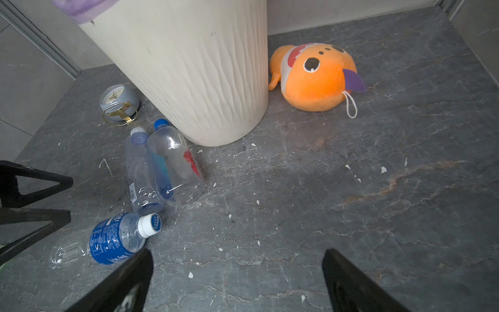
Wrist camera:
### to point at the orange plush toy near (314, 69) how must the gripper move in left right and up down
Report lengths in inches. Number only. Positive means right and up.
[+4.6, +3.1]

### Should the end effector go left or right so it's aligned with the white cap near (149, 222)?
left

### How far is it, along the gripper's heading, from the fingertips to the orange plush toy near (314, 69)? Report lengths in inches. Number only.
8.8

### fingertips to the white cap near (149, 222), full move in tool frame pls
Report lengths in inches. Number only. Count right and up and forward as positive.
[-5.2, -4.6, +5.3]

